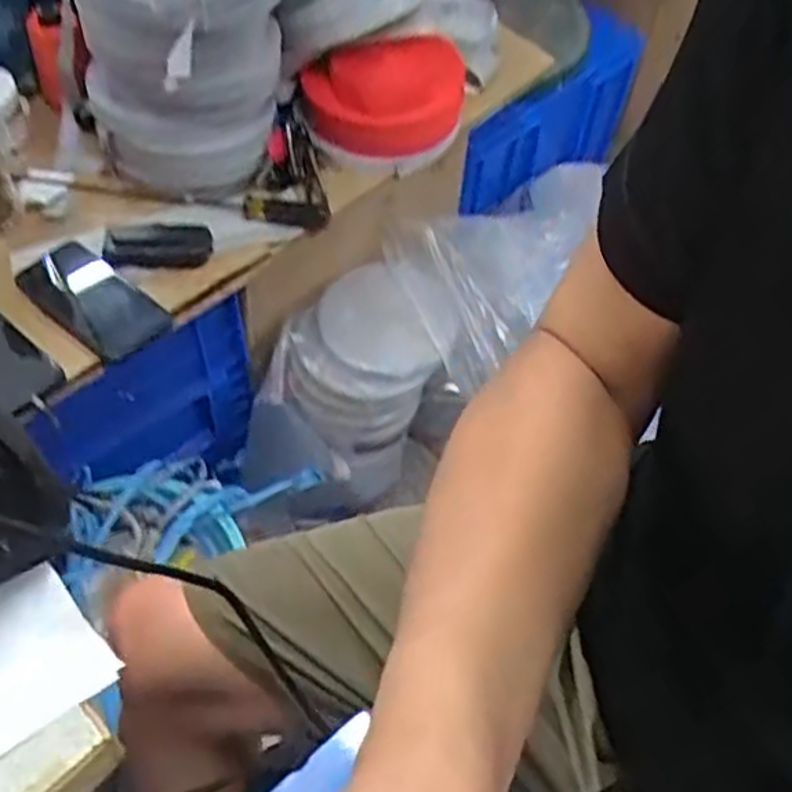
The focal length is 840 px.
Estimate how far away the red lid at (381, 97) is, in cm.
103.7
